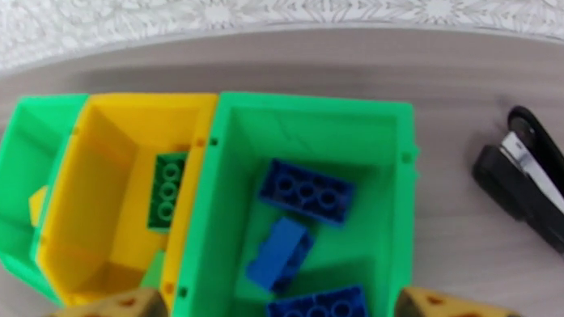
Suppose the robot spins its wrist half a turn around the camera's viewing axis. Would the black stapler then appear right or left of the blue lego at column 320, row 316? Left
Once the picture is rotated 180 degrees, which would have the smaller top-origin y pixel value, the blue lego at column 320, row 316 or the black stapler? The blue lego
Turn the picture a quarter turn clockwise: would the blue lego at column 320, row 316 be below or above the black stapler? Above
In a coordinate system for this image where y increases upward, would the blue lego at column 320, row 316 get a lower y value than the black stapler? Yes
